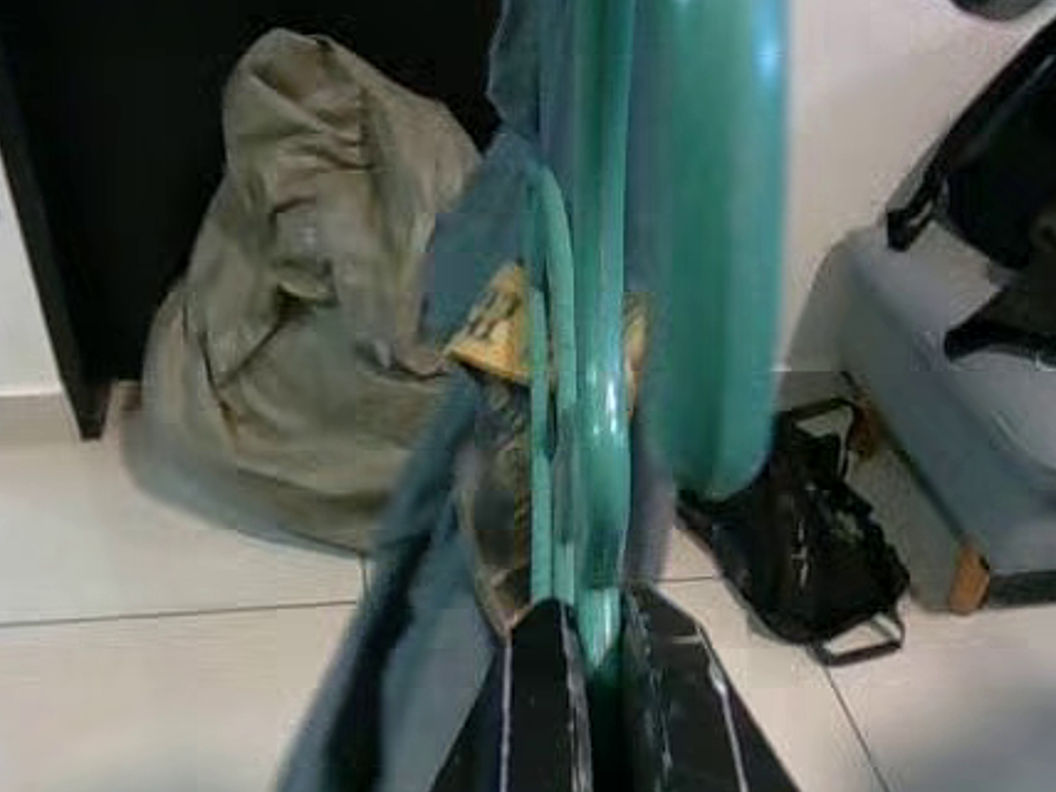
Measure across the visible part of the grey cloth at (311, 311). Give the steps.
Actual size ≈ 49.5 cm
Opposite edges: (253, 503), (384, 77)
Size in the image = √((384 - 253)² + (503 - 77)²) = 446 px
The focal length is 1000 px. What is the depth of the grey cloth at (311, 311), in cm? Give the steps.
Distance = focal length × actual size / size in the image = 1000 × 49.5 / 446 = 111.0 cm
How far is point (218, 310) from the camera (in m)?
1.094
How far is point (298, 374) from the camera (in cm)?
110.3
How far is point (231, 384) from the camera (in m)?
1.116
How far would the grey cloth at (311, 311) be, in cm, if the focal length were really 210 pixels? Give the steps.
Distance = focal length × actual size / size in the image = 210 × 49.5 / 446 = 23.3 cm
